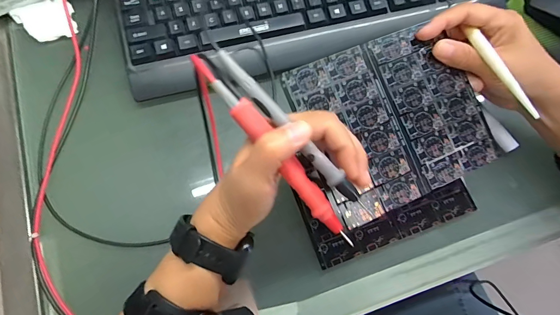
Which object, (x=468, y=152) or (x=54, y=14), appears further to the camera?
(x=54, y=14)

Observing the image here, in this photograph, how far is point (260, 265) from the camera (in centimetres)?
32.9

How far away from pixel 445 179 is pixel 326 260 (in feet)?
0.428

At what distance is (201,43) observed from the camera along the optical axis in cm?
35.8

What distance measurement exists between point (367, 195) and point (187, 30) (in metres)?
0.250

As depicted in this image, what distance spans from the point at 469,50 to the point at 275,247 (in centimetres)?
24.9

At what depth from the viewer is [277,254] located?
1.074ft

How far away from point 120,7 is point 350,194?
1.039ft

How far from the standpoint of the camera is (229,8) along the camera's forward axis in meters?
0.368

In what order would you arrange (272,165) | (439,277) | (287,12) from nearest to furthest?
(272,165)
(439,277)
(287,12)

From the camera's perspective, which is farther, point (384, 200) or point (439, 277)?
point (439, 277)

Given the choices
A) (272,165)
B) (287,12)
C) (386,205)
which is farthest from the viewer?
(287,12)

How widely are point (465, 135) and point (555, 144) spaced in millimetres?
103

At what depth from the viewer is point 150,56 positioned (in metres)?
0.353

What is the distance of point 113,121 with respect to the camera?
0.406 meters

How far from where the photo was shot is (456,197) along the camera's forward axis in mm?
344

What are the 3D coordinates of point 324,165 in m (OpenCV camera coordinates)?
(0.029, 0.005, 0.222)

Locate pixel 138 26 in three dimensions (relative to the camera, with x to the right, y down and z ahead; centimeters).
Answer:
(-14.9, -13.8, 35.8)

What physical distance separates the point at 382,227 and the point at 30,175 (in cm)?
35.4

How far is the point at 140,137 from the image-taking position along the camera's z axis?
424mm

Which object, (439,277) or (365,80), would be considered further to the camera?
(439,277)

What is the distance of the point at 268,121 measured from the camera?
0.221 m

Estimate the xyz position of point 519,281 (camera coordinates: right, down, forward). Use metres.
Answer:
(0.396, 0.205, 0.563)
